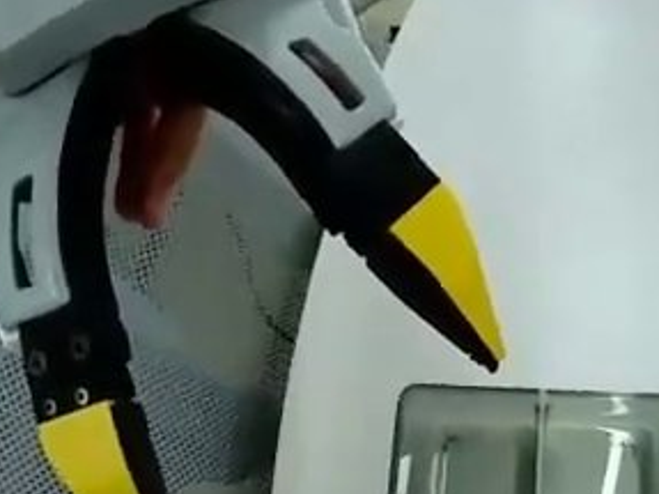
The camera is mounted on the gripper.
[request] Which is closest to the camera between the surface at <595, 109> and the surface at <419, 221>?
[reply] Closer: the surface at <419, 221>
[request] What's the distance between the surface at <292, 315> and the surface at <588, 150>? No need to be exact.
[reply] Roughly 22cm in a straight line.
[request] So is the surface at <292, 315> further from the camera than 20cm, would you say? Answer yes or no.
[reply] yes
